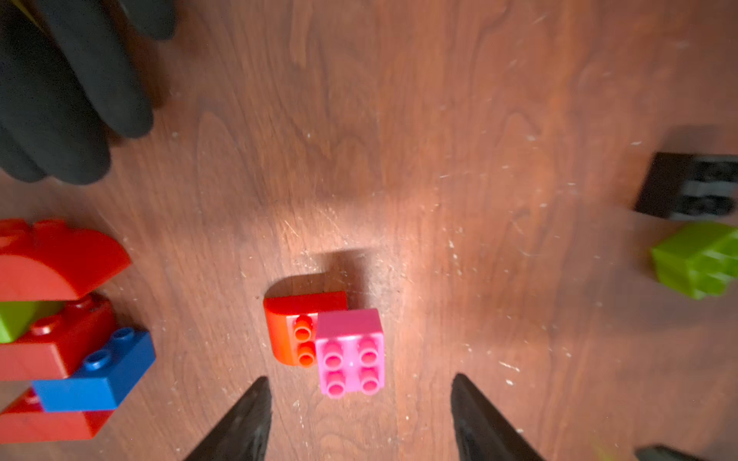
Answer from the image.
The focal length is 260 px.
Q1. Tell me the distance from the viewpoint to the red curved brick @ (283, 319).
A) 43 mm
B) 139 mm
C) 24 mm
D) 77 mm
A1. B

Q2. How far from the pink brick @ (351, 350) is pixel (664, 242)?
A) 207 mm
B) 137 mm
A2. A

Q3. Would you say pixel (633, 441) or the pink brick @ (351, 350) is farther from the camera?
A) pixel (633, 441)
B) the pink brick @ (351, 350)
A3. A

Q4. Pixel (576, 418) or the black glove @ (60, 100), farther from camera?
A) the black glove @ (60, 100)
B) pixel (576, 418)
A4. B

